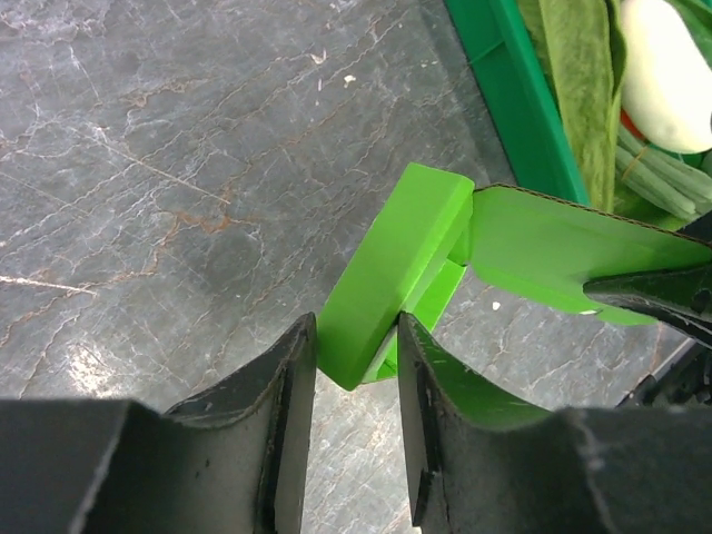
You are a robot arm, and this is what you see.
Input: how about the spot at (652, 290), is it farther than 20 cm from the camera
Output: Nope.
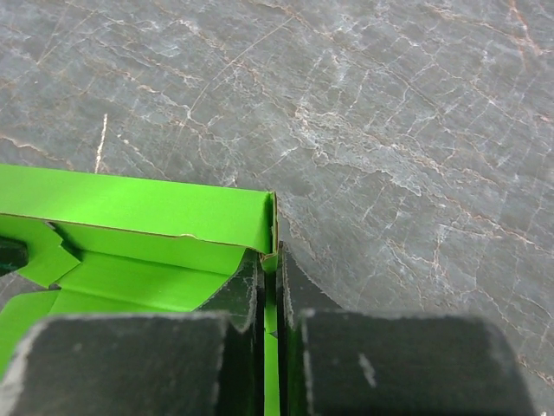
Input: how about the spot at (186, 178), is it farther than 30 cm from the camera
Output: Nope.
